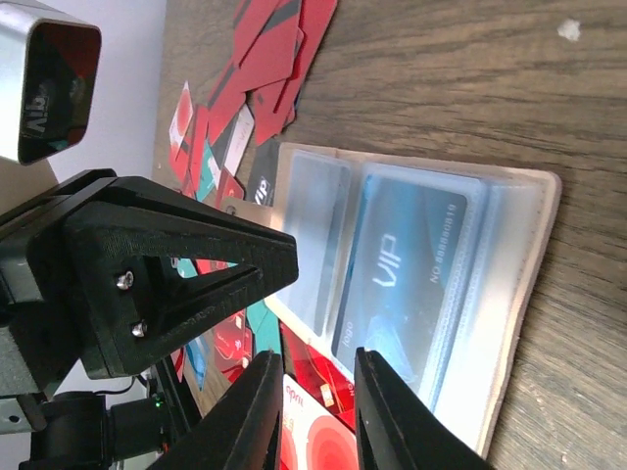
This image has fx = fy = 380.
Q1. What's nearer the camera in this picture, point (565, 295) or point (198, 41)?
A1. point (565, 295)

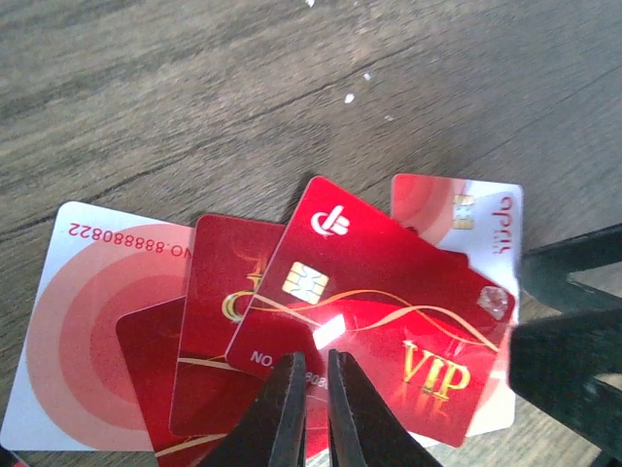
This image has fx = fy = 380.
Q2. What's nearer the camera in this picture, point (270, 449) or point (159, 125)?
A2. point (270, 449)

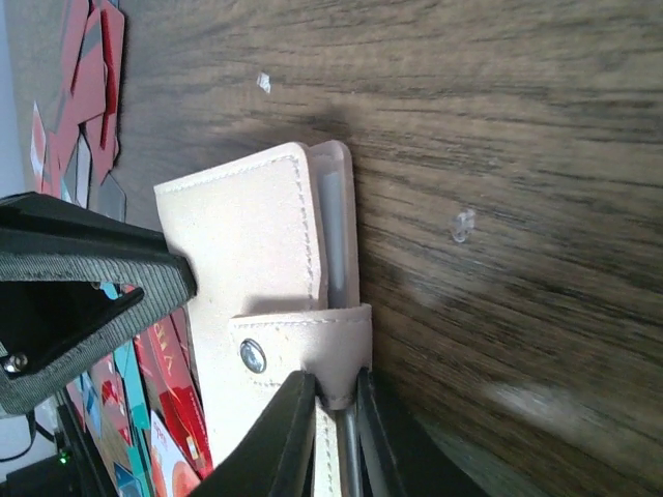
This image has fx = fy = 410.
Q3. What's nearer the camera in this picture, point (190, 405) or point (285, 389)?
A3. point (285, 389)

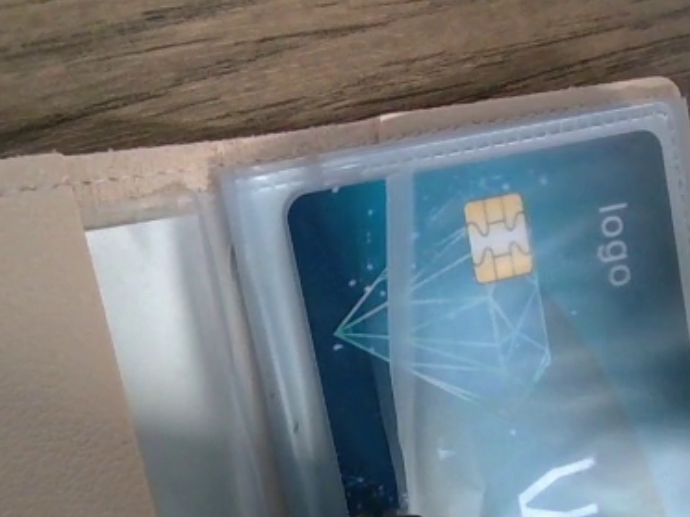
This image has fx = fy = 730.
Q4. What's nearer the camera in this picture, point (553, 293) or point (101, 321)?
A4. point (101, 321)

